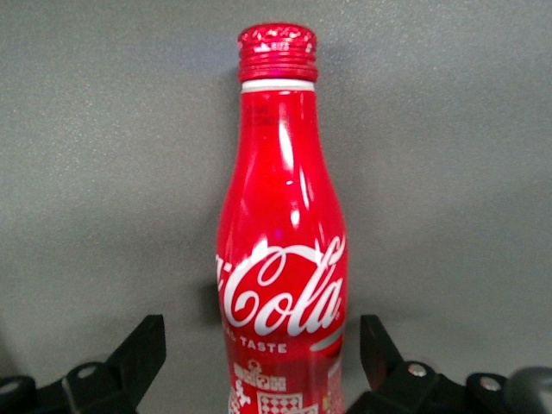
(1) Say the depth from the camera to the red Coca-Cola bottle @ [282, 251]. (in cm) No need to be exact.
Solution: 10 centimetres, roughly.
